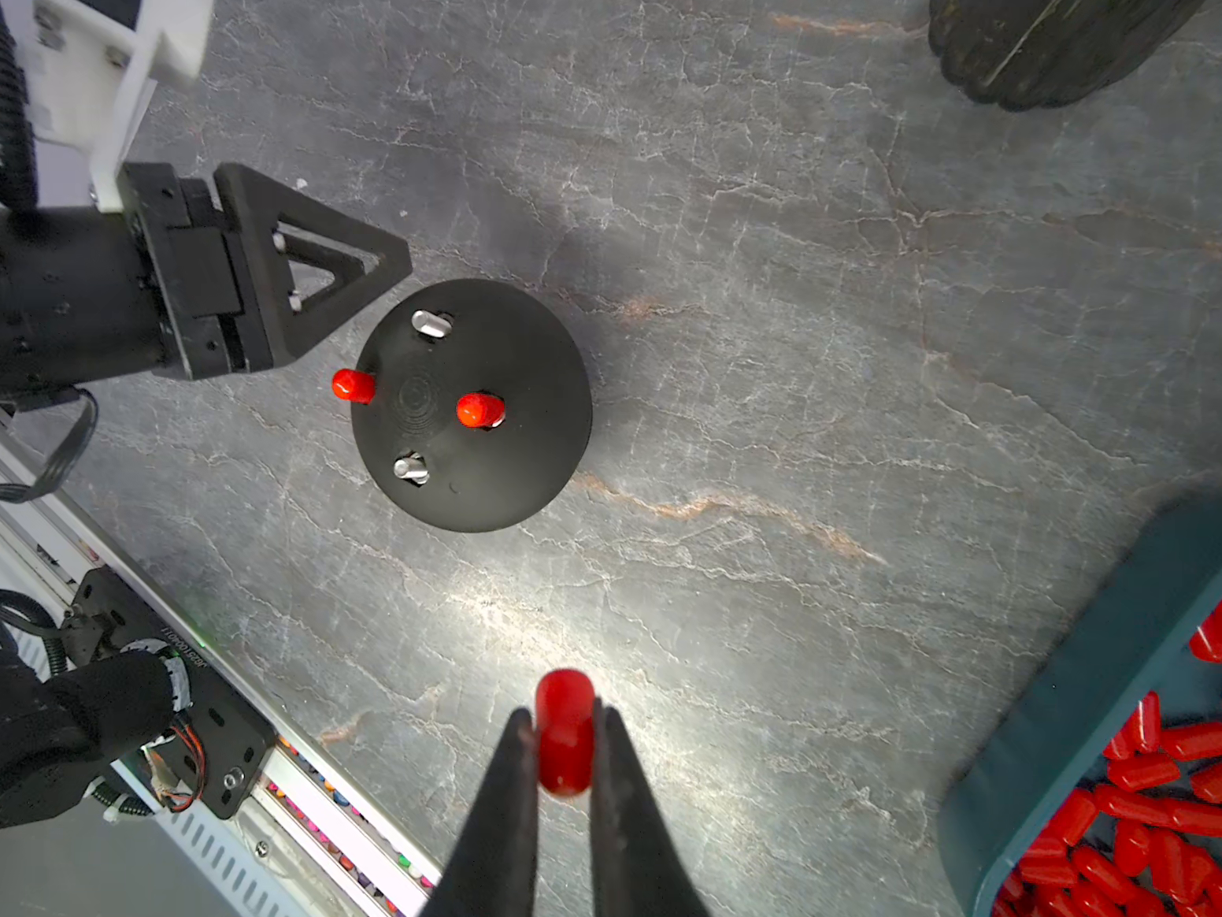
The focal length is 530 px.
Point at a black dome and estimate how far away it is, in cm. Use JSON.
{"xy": [494, 473], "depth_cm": 22.6}
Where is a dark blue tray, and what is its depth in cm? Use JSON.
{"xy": [1108, 636], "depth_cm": 22.8}
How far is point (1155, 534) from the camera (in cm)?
24.4
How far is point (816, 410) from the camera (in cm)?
28.7
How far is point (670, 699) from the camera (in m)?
0.30
